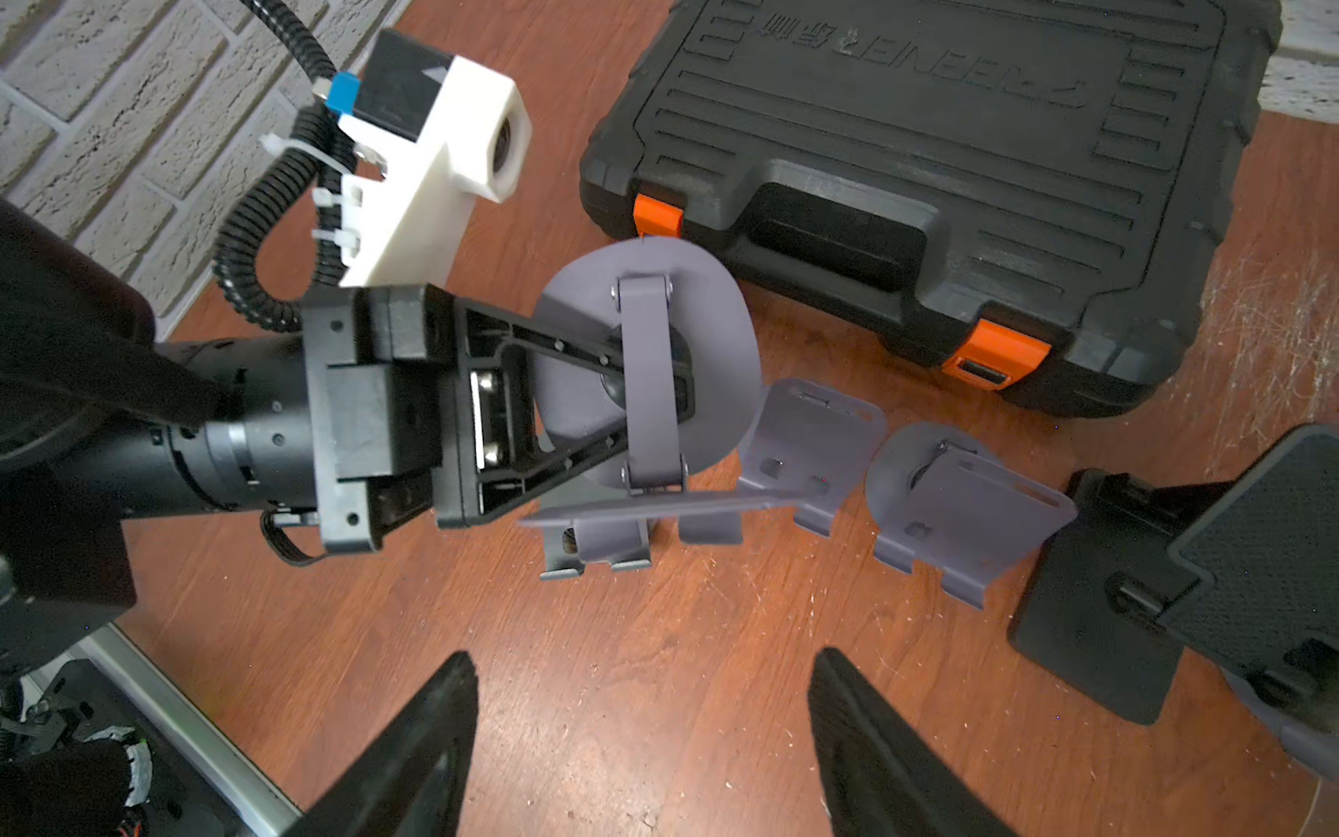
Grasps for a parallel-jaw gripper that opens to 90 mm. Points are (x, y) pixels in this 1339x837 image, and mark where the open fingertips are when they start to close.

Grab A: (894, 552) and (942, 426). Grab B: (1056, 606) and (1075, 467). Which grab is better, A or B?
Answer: A

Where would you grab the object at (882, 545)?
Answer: [[1017, 578], [1049, 478]]

